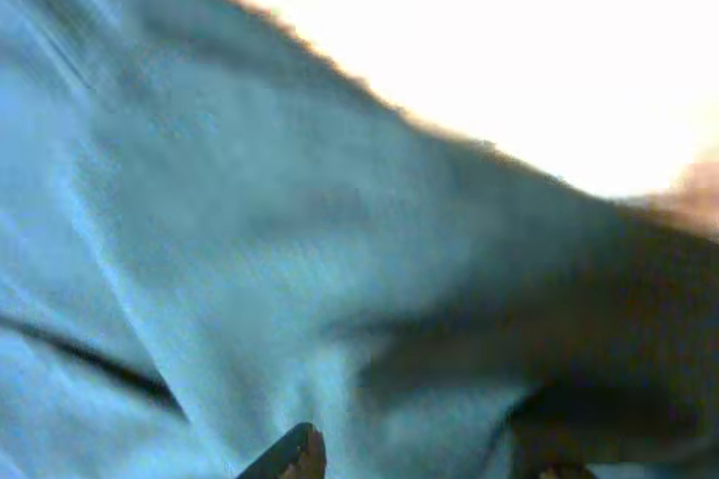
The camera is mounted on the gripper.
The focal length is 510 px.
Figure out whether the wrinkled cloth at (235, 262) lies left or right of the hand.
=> Left
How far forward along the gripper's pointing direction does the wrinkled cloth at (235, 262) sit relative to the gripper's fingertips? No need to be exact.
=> Approx. 7 centimeters
